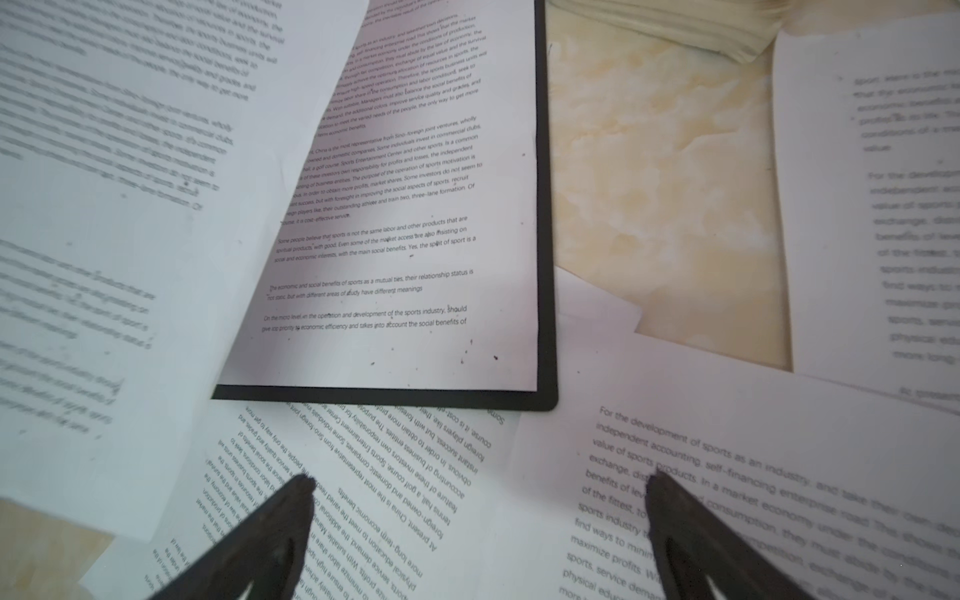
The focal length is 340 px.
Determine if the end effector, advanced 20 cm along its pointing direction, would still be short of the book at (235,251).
Nope
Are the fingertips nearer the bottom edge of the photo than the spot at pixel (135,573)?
Nope.
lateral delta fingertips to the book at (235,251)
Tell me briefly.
For the book at (235,251): 9.7 cm to the left.
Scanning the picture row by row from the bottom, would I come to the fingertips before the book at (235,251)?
Yep.
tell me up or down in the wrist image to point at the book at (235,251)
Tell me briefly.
Up in the wrist-cam view.
